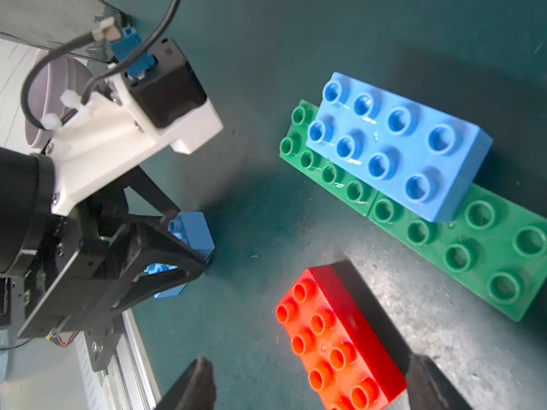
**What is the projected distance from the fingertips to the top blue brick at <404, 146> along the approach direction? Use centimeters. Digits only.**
5.1

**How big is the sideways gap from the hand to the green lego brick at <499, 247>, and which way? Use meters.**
0.064 to the right

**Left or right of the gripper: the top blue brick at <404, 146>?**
right

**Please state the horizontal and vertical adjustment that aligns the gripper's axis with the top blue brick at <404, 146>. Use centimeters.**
3.3 to the right and 4.8 up

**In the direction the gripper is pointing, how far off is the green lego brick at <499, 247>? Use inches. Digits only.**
1.2

